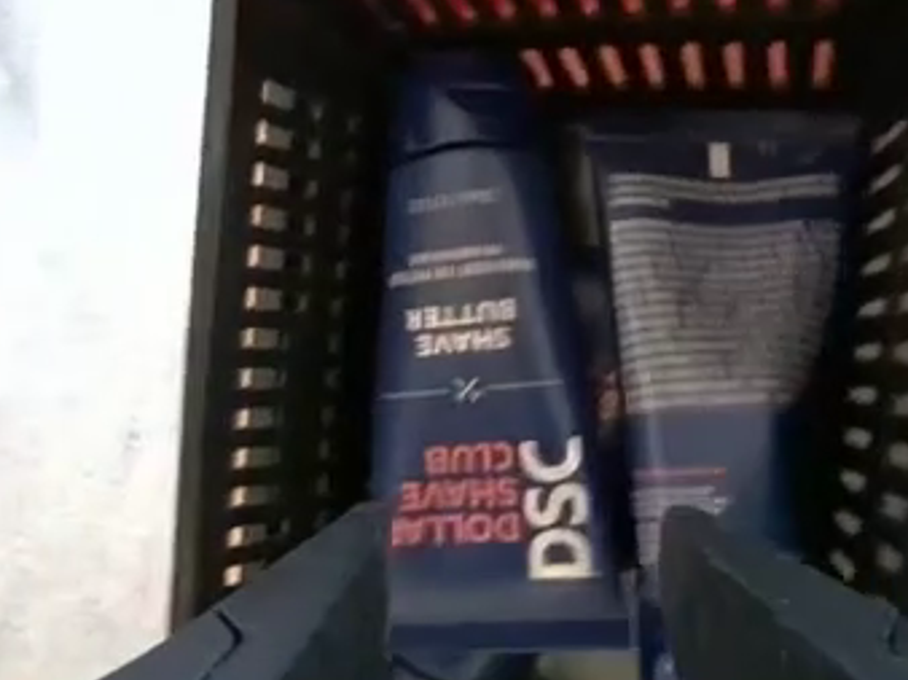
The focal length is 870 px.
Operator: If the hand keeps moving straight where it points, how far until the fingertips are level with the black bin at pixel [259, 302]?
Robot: 4.8 centimeters or so.
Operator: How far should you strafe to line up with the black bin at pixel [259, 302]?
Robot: Something like 4.2 centimeters left.
